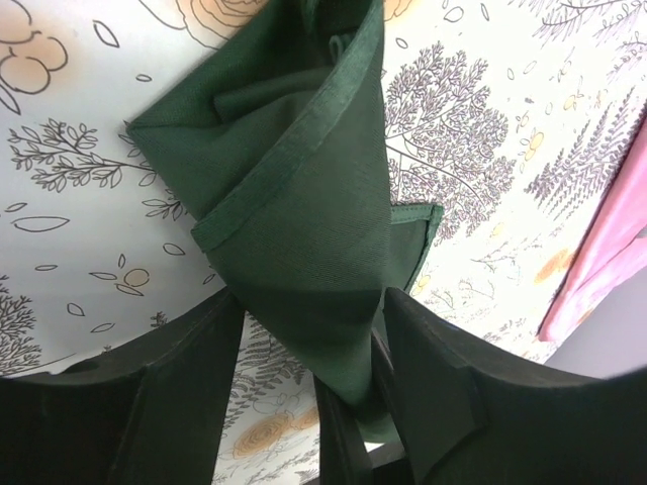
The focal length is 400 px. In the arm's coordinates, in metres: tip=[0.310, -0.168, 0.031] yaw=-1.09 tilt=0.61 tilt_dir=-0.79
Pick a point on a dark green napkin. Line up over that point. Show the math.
Dark green napkin: at (266, 141)
Where the gripper would land: (311, 294)
Offset right in the image ~ -0.013 m
Offset up in the image ~ 0.064 m
Image right, in the arm's axes = (cos(yaw), sin(yaw)) = (cos(-1.09), sin(-1.09)) = (0.462, -0.887)
Image up, in the arm's axes = (-sin(yaw), cos(yaw)) = (0.887, 0.462)
Move = offset right * image right + offset up * image up = -0.013 * (0.462, -0.887) + 0.064 * (0.887, 0.462) = (0.051, 0.041) m
New position = tip + move = (0.310, -0.168) + (0.051, 0.041) = (0.361, -0.127) m
Distance to move = sqrt(0.051**2 + 0.041**2) = 0.065 m
Lined up already (within 0.02 m)? 0.065 >= 0.02, so no
